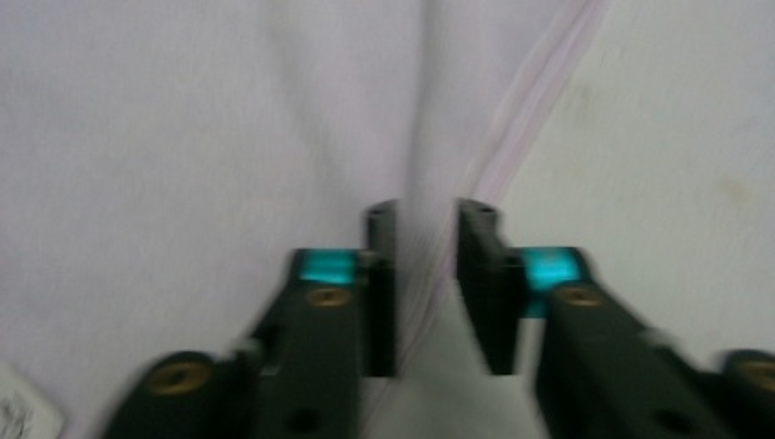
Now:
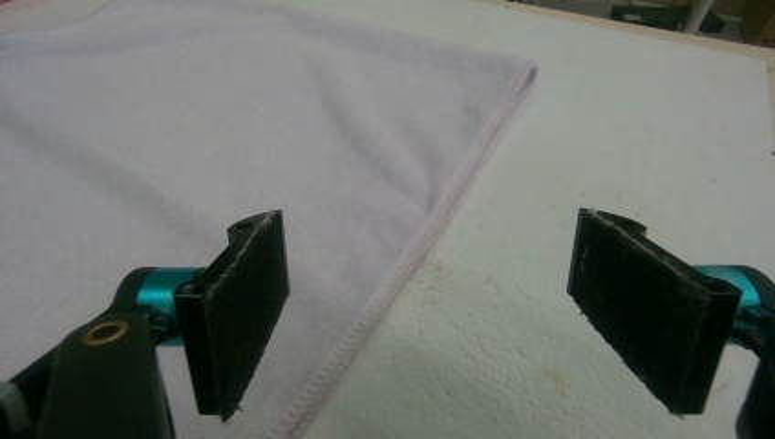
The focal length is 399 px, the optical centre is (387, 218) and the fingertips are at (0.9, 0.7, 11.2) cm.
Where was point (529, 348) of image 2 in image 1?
[699, 161]
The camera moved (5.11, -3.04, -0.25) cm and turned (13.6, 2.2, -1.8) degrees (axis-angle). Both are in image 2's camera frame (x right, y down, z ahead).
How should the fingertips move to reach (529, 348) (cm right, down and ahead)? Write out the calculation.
Same point in image 1: (699, 161)
Lens distortion: small
Without the rotation = (699, 161) rotated by (-13.6, -2.2, 1.8) degrees = (674, 266)
Shift in x = 674 - 529 = 145 px
Pixels from centre = 674 - 387 = 287 px
Depth = (focal length × move right - pixels from centre × move ahead) / shift = (399 × 5.11 - 287 × (-0.25)) / 145 = (2038.89 - (-71.75)) / 145 = 2110.64 / 145 = 14.6 cm
Right of the camera = (x - centre x) × depth / focal length = (529 - 387) × 14.6 / 399 = 5.2 cm
Down from the camera = (y - centre y) × depth / focal length = (348 - 218) × 14.6 / 399 = 4.8 cm
Offset = (right, down, depth) - fingertips = (5.2, 4.8, 14.6) - (0.9, 0.7, 11.2) = (4.3, 4.1, 3.4) cm
Would closing now pinch that exact spot? no
